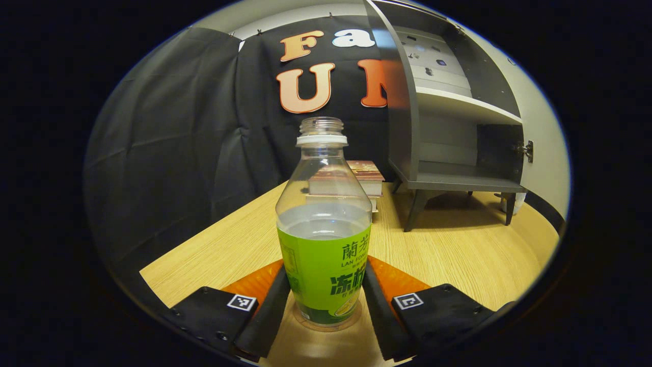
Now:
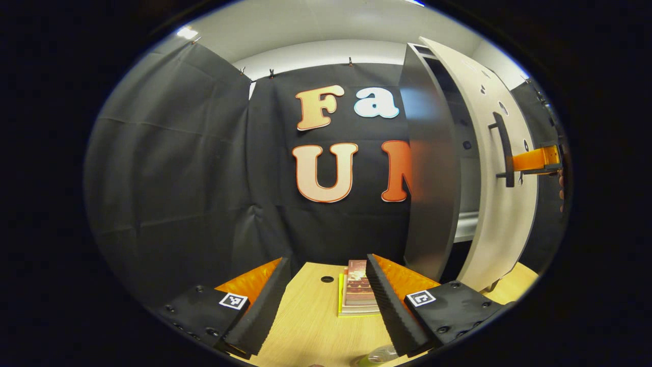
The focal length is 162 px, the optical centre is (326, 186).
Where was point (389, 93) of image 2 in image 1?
[365, 32]
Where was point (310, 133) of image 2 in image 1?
[292, 62]
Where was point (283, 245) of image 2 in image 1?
[268, 164]
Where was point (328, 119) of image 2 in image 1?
[308, 51]
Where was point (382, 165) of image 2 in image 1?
[359, 77]
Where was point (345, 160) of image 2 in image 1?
[323, 76]
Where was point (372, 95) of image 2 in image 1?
[349, 33]
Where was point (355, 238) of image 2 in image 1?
hidden
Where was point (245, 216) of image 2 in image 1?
[232, 137]
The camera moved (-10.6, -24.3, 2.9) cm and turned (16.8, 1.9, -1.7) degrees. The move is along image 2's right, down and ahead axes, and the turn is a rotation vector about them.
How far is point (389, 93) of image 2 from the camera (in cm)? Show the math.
Same point in image 1: (365, 32)
Lens distortion: too large to triangulate
Estimated depth ~ 67.2 cm
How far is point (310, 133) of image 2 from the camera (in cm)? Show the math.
Same point in image 1: (292, 62)
Lens distortion: too large to triangulate
Estimated depth ~ 75.2 cm
